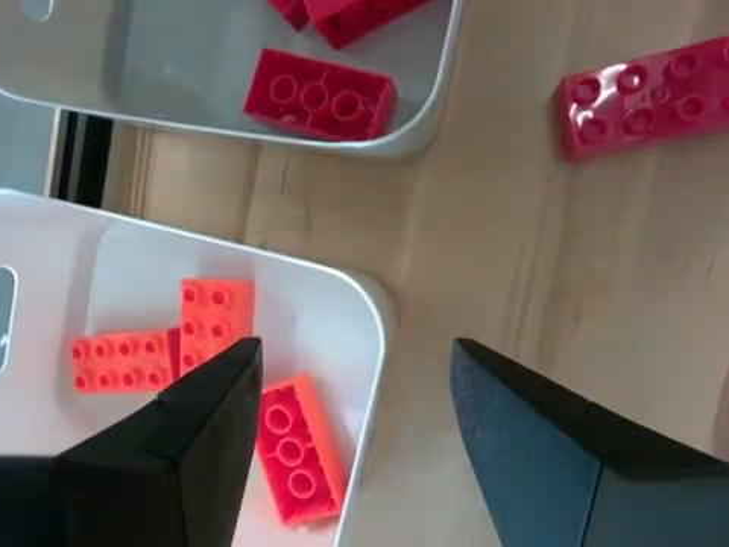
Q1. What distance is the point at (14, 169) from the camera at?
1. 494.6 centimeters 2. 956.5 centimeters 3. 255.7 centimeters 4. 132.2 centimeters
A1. 4. 132.2 centimeters

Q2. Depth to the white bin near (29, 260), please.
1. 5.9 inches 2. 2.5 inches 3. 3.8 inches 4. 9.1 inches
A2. 4. 9.1 inches

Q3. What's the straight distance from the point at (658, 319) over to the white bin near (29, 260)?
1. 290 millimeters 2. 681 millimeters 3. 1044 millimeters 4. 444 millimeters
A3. 1. 290 millimeters

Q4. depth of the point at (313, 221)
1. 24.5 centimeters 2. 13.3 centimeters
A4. 1. 24.5 centimeters

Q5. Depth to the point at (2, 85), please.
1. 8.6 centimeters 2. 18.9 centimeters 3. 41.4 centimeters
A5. 2. 18.9 centimeters

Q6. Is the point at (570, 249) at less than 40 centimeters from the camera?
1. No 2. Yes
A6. 2. Yes

